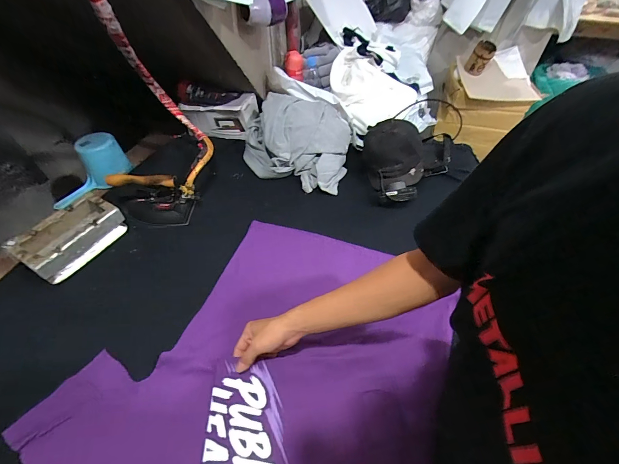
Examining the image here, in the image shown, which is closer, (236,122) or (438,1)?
(236,122)

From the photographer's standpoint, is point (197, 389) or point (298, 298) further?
point (298, 298)

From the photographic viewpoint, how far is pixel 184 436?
504 millimetres

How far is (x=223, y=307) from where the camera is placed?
676mm

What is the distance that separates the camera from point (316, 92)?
40.04 inches

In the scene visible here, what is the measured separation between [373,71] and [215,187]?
25.20 inches

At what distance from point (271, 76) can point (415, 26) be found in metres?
0.752

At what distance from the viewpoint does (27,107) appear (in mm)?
1033

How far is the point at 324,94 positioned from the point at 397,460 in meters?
0.970

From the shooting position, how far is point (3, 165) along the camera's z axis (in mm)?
1019

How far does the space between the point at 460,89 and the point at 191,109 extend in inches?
43.18

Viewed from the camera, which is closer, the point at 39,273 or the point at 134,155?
the point at 39,273

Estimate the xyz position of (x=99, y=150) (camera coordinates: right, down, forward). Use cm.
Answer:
(-62.0, -24.2, 92.3)

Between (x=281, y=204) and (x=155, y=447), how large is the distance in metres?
0.610

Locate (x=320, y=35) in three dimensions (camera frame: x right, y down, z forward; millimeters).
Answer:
(41, -745, 1187)

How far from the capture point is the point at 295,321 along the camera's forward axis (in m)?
0.540

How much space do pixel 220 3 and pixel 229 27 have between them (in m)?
0.113

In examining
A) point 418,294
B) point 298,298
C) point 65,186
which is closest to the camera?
point 418,294

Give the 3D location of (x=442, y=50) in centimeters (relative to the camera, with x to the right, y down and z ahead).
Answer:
(60.7, -83.1, 143.6)

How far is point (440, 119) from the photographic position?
1389 mm

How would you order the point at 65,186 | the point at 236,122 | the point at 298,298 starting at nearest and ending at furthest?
the point at 298,298
the point at 236,122
the point at 65,186

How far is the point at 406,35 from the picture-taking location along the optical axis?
1.323 meters

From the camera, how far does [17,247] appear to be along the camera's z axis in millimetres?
707
